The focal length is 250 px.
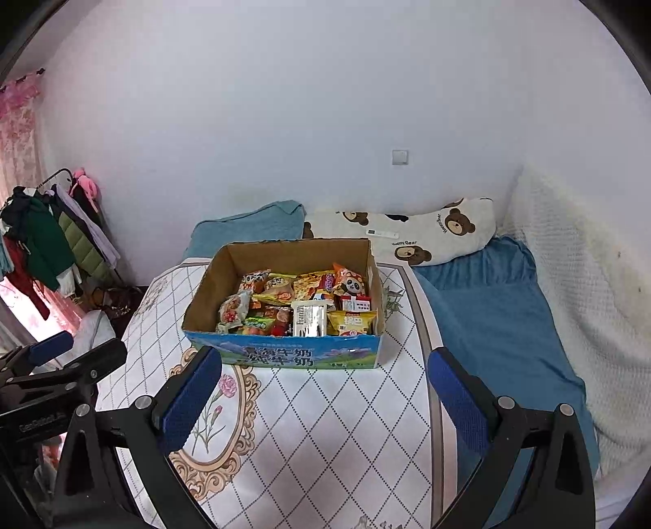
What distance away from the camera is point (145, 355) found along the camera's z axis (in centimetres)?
49.8

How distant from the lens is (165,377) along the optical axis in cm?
46.0

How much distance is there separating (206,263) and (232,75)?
962 mm

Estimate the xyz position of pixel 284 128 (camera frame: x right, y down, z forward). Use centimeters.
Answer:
(-19.3, -77.4, 109.9)

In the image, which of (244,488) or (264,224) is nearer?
(244,488)

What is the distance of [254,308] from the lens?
0.557 meters

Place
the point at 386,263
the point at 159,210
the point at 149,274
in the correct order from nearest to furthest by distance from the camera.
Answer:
the point at 386,263 < the point at 159,210 < the point at 149,274

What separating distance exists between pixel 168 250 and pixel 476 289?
207.7 cm

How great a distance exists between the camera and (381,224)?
1344 millimetres

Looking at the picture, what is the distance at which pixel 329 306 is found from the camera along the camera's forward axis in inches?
19.52

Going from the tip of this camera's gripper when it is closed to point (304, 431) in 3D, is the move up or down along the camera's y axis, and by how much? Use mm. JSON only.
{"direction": "down", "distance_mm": 221}

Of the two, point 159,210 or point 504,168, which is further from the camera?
point 159,210

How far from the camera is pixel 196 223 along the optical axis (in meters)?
1.544

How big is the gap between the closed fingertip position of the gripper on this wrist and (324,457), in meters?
0.334

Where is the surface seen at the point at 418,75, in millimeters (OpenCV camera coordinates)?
(453, -965, 820)

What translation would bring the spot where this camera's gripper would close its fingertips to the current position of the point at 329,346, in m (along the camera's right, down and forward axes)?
(0.010, 0.068, 0.267)

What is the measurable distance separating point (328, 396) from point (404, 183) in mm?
1188

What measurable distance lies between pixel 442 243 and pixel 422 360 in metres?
0.910

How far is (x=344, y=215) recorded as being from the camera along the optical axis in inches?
55.05

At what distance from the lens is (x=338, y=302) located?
1.773 feet

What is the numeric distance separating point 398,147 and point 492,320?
0.935m

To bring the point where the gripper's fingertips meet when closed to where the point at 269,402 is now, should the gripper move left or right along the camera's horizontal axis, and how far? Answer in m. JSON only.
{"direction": "left", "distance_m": 0.098}

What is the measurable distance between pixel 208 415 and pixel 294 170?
1.221 m

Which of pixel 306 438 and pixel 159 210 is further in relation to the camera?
pixel 159 210

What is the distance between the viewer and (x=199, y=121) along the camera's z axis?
1.043 m

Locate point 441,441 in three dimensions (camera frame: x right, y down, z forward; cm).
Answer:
(20.1, 27.0, 32.9)

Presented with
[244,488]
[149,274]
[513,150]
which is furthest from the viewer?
[149,274]
